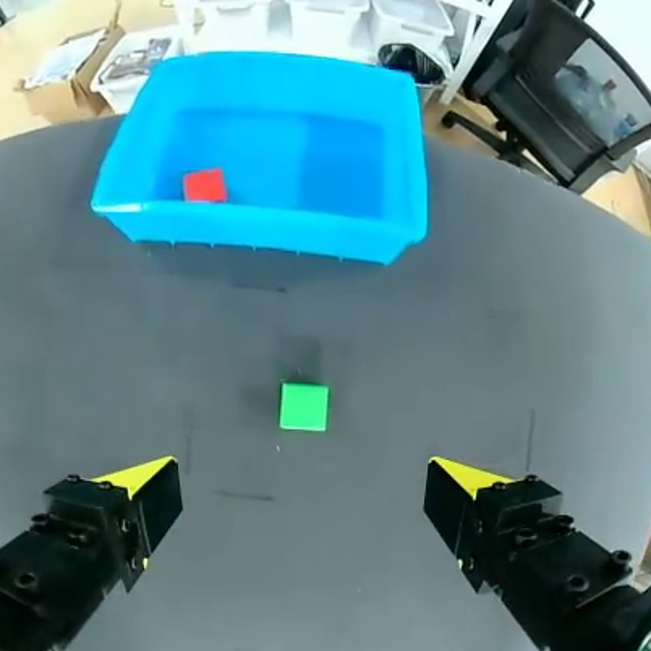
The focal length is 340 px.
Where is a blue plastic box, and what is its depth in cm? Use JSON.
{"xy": [255, 234], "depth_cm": 22.6}
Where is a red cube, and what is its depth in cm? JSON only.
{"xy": [203, 185], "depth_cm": 22.6}
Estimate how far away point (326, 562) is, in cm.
23.2
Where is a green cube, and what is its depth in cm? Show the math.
Position in the image: (303, 405)
Edges: (278, 405), (328, 408)
Apparent span = sqrt((328 - 278)^2 + (408 - 405)^2) = 50 px
Real span: about 3.2 cm
Distance from the camera = focal length * real span / apparent span = 340 * 3.2 / 50 = 21.8 cm
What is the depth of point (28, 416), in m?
0.215
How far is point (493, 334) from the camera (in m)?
0.268
